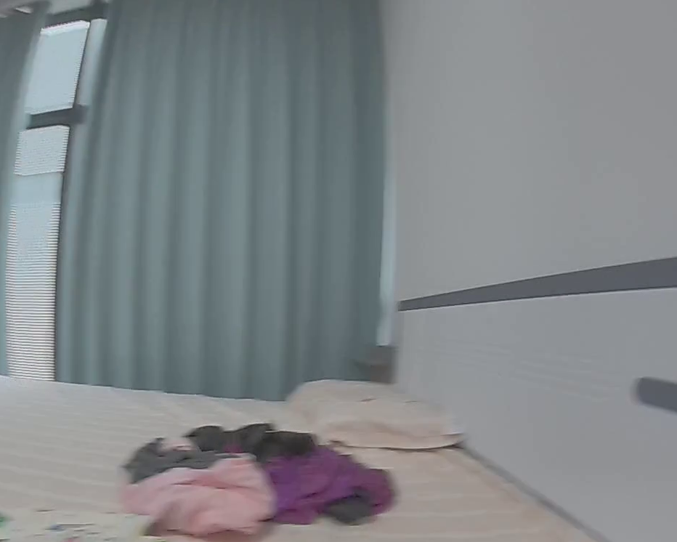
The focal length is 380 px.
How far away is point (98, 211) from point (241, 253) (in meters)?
0.821

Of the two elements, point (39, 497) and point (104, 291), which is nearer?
point (39, 497)

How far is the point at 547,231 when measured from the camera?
2.663 feet

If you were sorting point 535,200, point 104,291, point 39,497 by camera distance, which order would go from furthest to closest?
point 104,291, point 535,200, point 39,497

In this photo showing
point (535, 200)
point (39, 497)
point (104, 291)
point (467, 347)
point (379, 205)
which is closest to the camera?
point (39, 497)

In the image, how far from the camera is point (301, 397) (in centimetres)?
137.6

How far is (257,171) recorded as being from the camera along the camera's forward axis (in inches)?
76.54

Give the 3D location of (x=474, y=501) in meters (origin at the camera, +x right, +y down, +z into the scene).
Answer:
(0.297, 0.432, 0.665)

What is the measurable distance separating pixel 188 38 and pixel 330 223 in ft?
4.579

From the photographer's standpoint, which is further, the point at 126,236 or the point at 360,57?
the point at 360,57

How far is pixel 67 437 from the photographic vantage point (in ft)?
2.277

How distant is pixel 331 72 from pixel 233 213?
100.2 centimetres

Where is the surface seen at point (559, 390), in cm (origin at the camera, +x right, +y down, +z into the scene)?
(43.4, 20.0, 68.0)

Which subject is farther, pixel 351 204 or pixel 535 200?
pixel 351 204

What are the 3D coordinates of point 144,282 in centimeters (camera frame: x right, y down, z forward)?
(-96.2, 2.4, 174.6)

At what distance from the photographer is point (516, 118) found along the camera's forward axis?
37.23 inches

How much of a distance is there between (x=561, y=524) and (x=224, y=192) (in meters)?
1.854

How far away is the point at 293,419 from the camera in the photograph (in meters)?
1.158

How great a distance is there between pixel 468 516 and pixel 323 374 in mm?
1347

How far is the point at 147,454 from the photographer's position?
0.557 meters

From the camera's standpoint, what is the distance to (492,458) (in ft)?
2.741

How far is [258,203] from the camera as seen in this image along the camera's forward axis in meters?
1.918

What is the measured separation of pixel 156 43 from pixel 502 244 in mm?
2162
